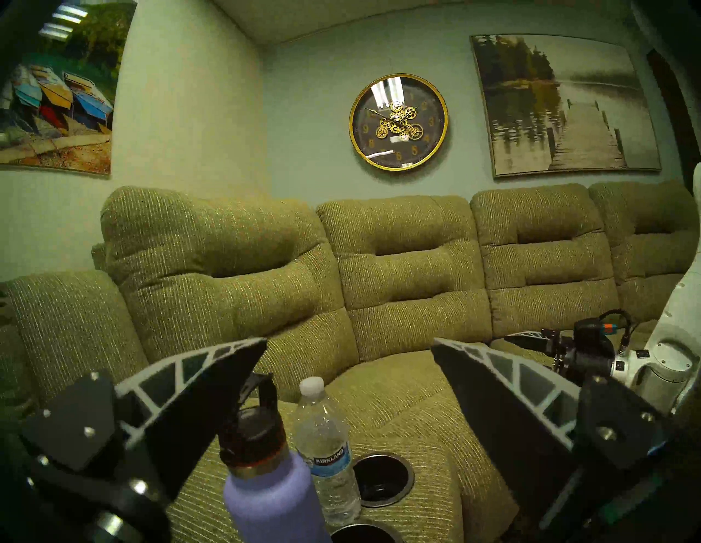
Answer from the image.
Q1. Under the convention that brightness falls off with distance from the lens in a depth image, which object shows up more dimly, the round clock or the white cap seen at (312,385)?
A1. the round clock

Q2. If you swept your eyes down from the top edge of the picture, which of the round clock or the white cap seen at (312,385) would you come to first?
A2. the round clock

